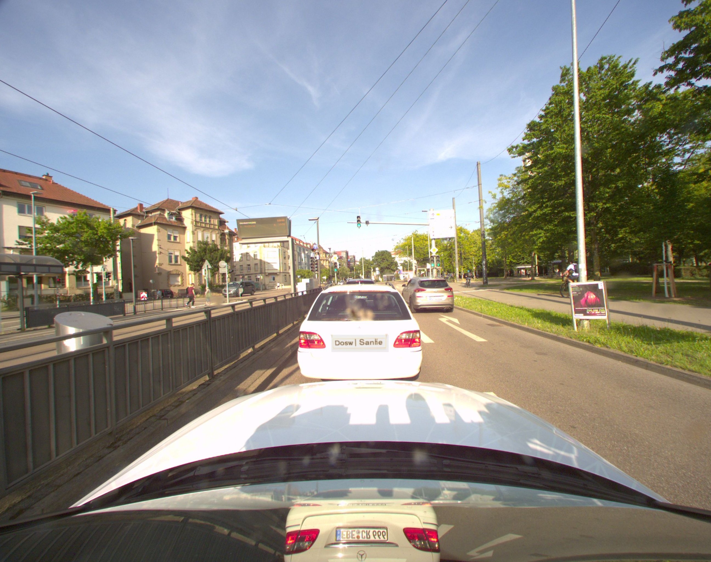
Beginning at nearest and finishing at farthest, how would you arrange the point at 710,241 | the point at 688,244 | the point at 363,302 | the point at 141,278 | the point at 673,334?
1. the point at 363,302
2. the point at 673,334
3. the point at 710,241
4. the point at 688,244
5. the point at 141,278

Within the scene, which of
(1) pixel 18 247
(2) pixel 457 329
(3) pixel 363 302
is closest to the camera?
(3) pixel 363 302

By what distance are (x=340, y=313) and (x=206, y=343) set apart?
6.09ft

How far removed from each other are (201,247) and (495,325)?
43.6m

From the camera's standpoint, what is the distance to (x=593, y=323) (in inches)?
262

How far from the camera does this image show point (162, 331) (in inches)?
111

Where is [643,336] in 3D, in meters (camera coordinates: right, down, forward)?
(5.82, 1.15, 5.47)

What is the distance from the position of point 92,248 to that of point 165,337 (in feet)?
123

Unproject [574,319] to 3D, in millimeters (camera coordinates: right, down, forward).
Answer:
(5341, 974, 6638)

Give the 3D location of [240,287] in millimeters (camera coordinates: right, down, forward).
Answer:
(-12437, 888, 27622)

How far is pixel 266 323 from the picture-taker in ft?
18.9

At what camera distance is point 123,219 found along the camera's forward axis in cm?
4572

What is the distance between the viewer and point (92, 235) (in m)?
27.4

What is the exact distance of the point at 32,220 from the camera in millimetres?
31785

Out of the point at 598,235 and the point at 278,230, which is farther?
the point at 598,235

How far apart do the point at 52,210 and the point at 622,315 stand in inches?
2114

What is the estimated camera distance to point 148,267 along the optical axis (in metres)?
44.9

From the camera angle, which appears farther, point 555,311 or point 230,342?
point 555,311

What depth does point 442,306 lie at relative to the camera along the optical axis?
11126 mm

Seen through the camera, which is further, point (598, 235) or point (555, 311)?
point (598, 235)

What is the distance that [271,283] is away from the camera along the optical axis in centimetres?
7545

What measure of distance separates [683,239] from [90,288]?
5476 cm

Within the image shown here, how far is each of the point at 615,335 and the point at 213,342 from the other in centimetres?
779
